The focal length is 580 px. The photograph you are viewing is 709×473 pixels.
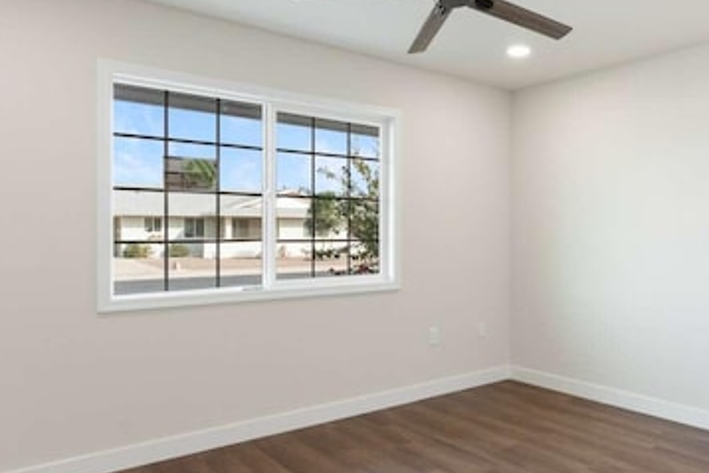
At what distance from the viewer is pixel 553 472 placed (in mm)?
3095

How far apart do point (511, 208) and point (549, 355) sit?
135 centimetres

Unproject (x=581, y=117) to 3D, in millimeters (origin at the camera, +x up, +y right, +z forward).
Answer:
(969, 1855, 4518)

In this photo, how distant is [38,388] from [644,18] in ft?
12.9

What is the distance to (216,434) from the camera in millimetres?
3749

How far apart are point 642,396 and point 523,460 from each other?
1.37 m

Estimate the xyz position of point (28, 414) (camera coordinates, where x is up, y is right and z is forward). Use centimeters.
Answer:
(-91, -162, 327)

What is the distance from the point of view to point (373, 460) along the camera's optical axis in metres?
3.42

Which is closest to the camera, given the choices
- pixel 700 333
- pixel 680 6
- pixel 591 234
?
pixel 680 6

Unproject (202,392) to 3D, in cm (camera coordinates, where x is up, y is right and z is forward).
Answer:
(-95, -89, 373)

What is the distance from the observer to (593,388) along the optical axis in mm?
4395

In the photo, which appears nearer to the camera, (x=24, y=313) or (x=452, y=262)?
(x=24, y=313)

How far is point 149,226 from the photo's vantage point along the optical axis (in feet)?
12.2

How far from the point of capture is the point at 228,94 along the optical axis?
3879 mm

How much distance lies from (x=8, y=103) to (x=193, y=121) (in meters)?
0.95

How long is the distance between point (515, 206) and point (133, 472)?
352 centimetres

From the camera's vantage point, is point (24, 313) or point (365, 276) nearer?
point (24, 313)

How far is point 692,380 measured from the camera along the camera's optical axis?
12.2 ft

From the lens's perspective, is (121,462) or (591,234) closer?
(121,462)

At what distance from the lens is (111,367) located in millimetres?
3477

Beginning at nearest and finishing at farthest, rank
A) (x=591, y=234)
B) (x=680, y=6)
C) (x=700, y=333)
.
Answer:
(x=680, y=6) < (x=700, y=333) < (x=591, y=234)

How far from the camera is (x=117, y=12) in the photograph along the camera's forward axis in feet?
11.5

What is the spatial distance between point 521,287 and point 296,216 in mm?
2166
